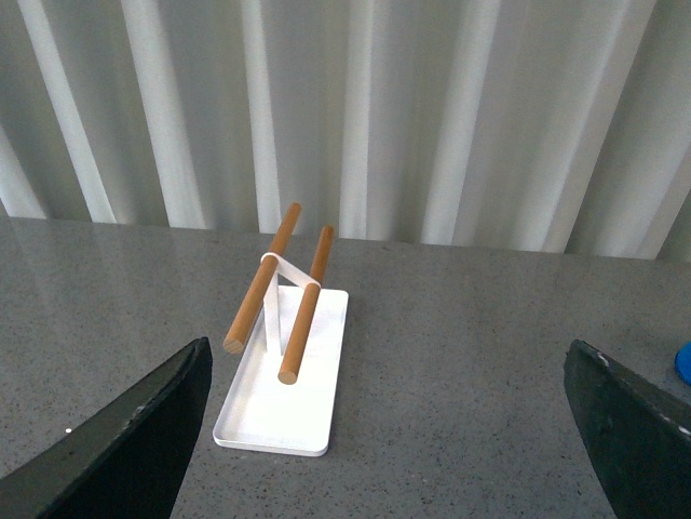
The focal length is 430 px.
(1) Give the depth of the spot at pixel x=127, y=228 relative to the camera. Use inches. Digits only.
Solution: 28.7
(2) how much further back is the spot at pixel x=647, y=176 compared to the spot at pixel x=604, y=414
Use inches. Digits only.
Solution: 21.7
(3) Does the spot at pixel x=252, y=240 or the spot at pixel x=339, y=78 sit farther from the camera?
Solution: spot at pixel x=252, y=240
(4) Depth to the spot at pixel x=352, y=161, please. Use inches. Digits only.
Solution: 25.9
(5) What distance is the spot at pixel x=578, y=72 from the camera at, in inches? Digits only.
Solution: 22.6
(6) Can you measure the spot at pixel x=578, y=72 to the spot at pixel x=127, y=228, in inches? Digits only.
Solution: 28.7
